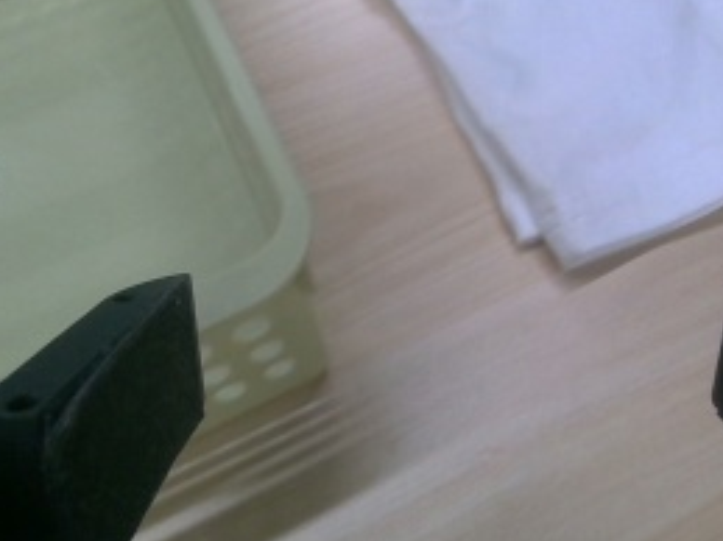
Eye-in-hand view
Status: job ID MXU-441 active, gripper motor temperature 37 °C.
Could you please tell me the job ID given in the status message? The job ID is MXU-441.
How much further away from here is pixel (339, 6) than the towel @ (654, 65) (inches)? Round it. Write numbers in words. two inches
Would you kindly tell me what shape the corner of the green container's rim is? Smoothly rounded
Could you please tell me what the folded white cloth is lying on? The folded white cloth is lying on the table.
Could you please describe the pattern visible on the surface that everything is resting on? It has a light wood-grain pattern with fine streaks.
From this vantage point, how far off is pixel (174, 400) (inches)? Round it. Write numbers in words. three inches
